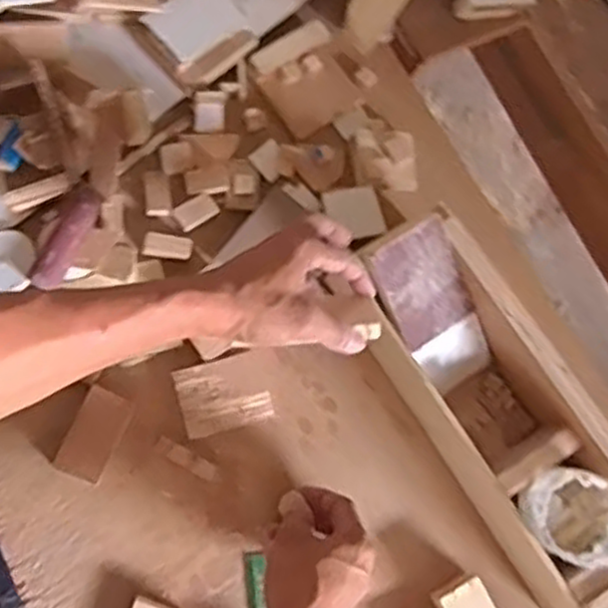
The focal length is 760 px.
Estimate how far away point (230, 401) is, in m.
0.649
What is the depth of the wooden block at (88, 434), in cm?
64.3
